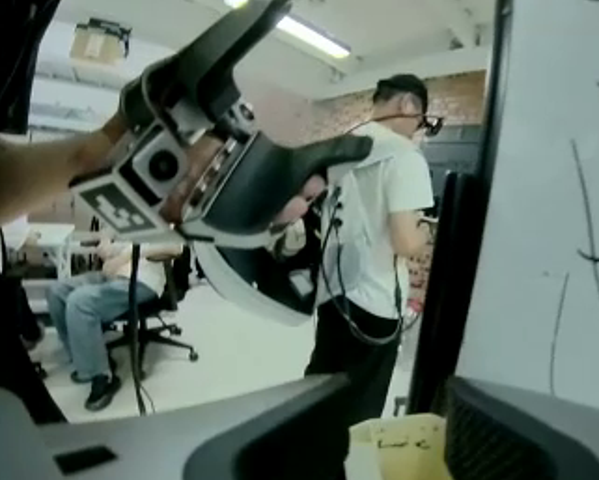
In this image, the point at (433, 51) is behind the point at (402, 2) by roughly fifty-one centimetres.
Relative to the camera, the point at (390, 40) sits at a depth of two hundred fifty-nine centimetres.
The camera sees the point at (252, 71) at a depth of three hundred thirty-six centimetres.
Of the point at (493, 437) and the point at (338, 17), the one nearer the lens is the point at (493, 437).
